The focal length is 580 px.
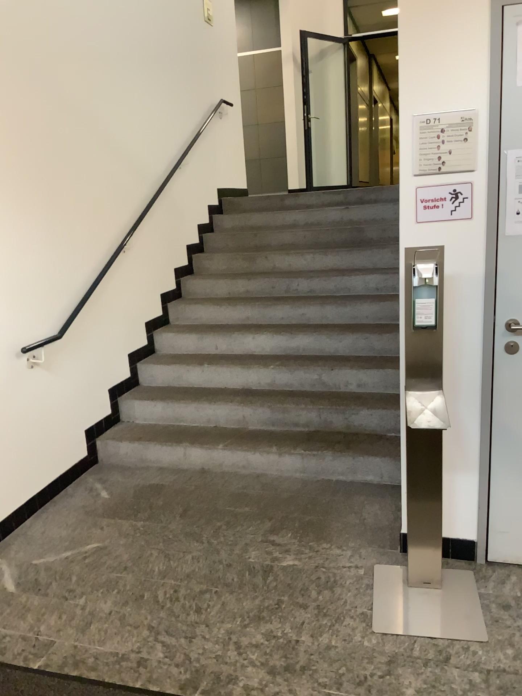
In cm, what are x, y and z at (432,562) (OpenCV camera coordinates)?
(71, 92, 239)

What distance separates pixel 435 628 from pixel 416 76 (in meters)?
1.97

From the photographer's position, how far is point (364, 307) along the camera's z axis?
167 inches

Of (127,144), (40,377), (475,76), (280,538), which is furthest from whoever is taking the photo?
(127,144)

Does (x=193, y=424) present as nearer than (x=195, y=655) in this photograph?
No

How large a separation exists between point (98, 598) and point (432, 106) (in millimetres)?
2298

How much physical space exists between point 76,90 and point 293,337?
2084 millimetres

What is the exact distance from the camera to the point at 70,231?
11.0 feet

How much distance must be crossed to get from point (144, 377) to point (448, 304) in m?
2.48

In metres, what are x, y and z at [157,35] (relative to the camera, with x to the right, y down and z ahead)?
(-0.79, -2.37, 4.51)

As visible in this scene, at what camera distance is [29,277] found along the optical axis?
9.95ft

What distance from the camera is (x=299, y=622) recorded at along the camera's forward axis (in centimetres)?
215

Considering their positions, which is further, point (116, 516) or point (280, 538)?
point (116, 516)

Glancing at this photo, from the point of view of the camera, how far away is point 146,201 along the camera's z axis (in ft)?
14.2

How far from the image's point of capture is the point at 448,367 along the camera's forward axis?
85.9 inches

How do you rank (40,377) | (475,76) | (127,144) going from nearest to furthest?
(475,76)
(40,377)
(127,144)

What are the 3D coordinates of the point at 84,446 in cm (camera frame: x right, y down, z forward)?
(-106, 64, 352)

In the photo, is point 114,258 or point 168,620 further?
point 114,258

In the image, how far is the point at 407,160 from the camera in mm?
2113

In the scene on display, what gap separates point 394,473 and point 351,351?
100 centimetres

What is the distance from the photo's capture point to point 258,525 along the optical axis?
2828 millimetres

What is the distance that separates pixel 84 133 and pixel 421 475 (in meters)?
2.76

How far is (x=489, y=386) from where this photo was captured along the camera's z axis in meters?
2.28
